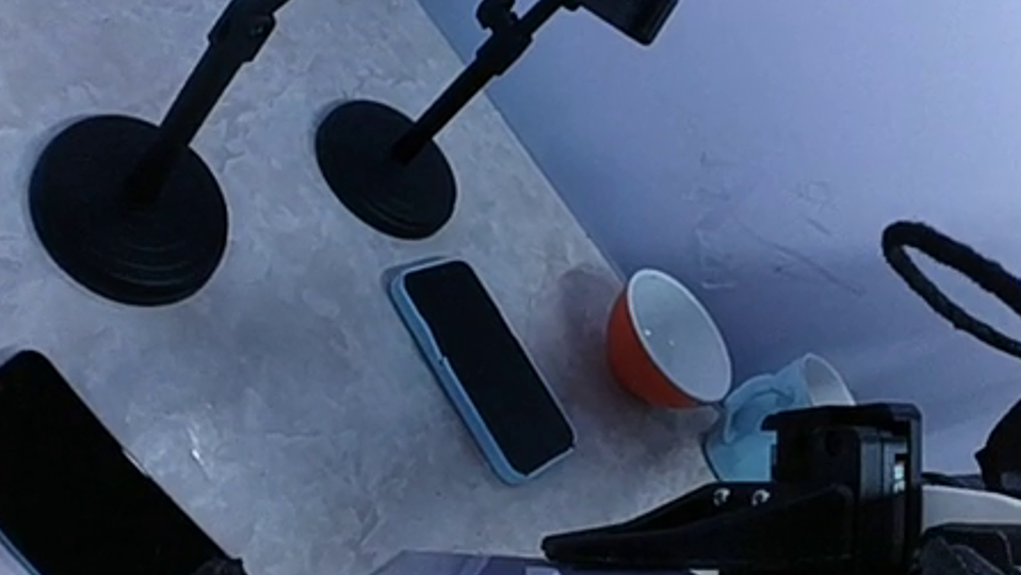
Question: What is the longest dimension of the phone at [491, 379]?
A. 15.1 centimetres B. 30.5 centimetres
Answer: A. 15.1 centimetres

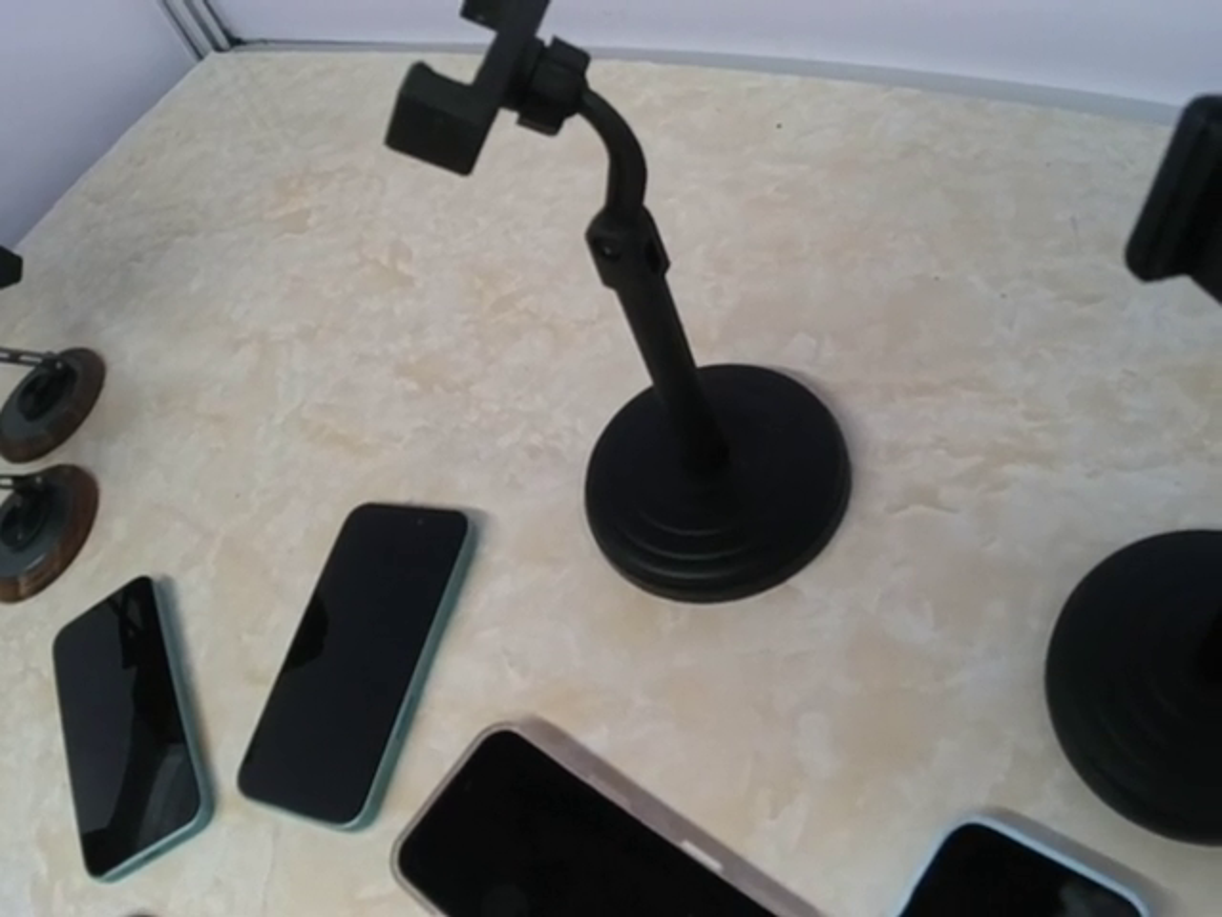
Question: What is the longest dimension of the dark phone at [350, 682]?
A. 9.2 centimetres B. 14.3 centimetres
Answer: B. 14.3 centimetres

